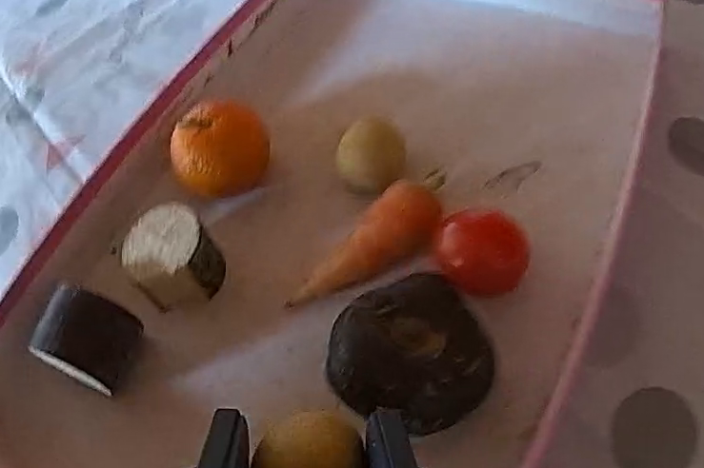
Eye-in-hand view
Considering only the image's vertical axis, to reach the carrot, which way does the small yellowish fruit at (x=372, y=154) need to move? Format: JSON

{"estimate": "down"}

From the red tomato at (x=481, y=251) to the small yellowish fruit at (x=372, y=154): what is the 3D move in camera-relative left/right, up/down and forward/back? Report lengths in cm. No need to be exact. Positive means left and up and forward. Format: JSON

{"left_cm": 3, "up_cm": 4, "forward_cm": 3}

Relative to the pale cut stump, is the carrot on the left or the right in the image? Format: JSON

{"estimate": "right"}

